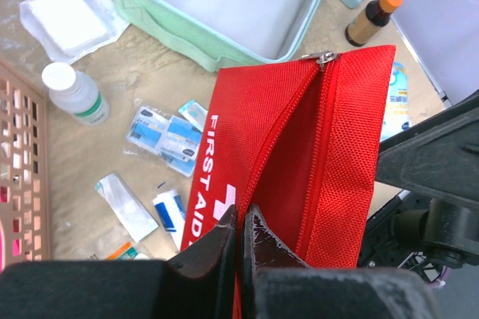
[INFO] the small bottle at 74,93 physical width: 4.3 centimeters
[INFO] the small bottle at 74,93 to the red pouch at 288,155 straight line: 25.5 centimeters
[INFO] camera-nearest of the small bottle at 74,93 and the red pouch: the red pouch
